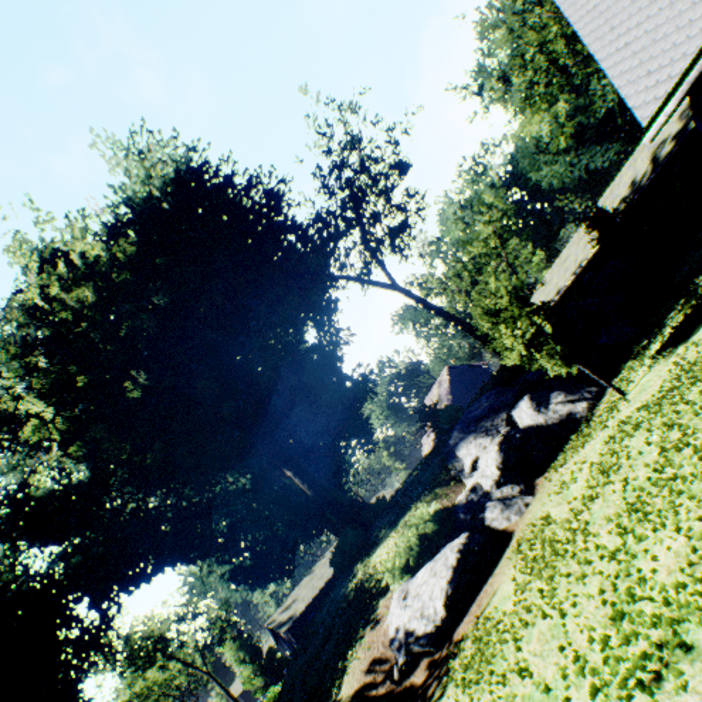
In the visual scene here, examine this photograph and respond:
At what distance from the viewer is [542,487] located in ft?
44.5

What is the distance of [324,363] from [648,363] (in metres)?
30.0

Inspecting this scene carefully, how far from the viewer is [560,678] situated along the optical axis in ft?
18.7

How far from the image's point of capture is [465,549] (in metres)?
12.3

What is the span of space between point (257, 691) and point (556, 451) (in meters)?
66.9

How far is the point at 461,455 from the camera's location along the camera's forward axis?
54.9 feet

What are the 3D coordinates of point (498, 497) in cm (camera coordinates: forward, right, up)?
(1415, 454, -458)

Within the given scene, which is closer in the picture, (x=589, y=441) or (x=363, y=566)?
(x=589, y=441)

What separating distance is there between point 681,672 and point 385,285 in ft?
85.5

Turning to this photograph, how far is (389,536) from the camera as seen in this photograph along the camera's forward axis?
699 inches

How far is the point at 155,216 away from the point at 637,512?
28.0 metres

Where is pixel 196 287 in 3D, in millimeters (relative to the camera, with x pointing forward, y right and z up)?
(29224, -10128, 4085)

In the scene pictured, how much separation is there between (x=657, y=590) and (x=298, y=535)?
39615mm

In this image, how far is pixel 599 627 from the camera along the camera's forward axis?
19.1 ft

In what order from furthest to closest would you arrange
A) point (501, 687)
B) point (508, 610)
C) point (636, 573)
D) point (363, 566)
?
point (363, 566), point (508, 610), point (501, 687), point (636, 573)

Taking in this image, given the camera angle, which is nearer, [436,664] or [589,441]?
[436,664]

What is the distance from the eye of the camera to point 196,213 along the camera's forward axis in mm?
27029

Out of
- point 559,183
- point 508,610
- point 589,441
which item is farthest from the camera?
point 559,183

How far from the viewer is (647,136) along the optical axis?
7.31 metres

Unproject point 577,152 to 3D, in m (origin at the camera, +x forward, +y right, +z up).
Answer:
(80.26, 37.26, 32.65)

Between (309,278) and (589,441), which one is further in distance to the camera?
(309,278)

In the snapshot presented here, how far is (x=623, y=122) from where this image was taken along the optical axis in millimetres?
70917

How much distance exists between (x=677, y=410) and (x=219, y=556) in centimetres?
4250
